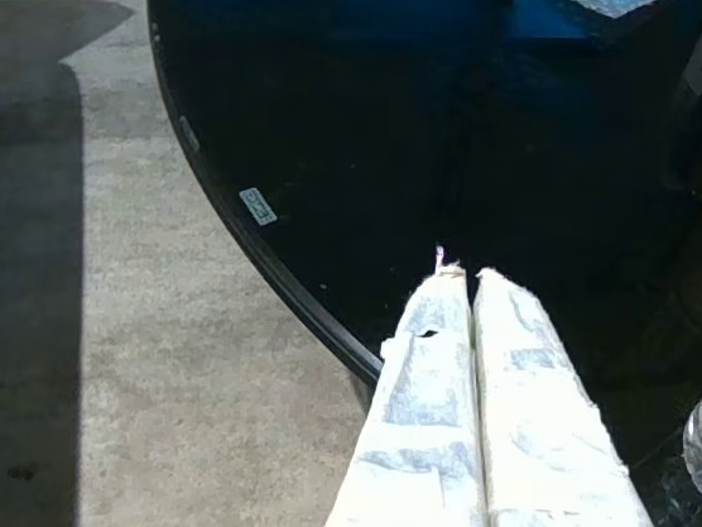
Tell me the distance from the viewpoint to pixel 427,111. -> Roughly 19.6 in from the viewpoint.
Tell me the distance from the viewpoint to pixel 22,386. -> Roughly 33.2 in from the viewpoint.
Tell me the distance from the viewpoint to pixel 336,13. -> Roughly 21.7 in from the viewpoint.
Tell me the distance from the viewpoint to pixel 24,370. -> Roughly 33.7 in from the viewpoint.
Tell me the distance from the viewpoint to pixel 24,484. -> Roughly 30.6 in from the viewpoint.
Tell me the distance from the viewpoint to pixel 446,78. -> Roughly 20.4 in from the viewpoint.
